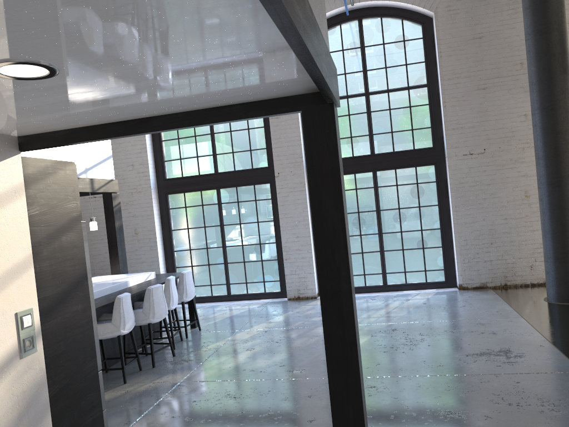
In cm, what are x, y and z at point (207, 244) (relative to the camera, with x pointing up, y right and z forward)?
(-47, -152, 972)

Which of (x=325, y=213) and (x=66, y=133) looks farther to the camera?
(x=66, y=133)

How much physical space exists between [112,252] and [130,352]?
66.6 inches

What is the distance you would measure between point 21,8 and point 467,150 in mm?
8051

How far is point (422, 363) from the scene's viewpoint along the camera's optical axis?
5.02 m

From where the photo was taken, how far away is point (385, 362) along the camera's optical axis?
5.16 metres

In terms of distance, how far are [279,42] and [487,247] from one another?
7566 mm

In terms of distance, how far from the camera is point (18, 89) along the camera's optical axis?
6.31ft

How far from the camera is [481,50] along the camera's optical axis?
820 cm

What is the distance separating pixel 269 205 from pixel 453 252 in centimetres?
346

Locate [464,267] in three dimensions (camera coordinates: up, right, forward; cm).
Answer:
(-79, 308, 843)

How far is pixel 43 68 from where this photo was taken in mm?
1693

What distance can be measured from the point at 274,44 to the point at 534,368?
166 inches

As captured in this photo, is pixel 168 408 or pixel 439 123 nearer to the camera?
pixel 168 408

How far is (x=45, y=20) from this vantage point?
1315 mm

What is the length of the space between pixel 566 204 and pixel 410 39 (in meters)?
3.92

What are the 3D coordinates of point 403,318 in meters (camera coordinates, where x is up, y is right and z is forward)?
(-1.37, 1.67, 6.93)

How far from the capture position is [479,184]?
8.31 m

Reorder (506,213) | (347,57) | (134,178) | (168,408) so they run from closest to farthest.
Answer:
1. (168,408)
2. (506,213)
3. (347,57)
4. (134,178)

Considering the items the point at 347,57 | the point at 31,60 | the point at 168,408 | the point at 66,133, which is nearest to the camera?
the point at 31,60

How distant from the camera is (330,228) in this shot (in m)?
2.37

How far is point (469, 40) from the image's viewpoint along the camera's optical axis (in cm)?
823

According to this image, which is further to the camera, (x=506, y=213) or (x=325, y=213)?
(x=506, y=213)
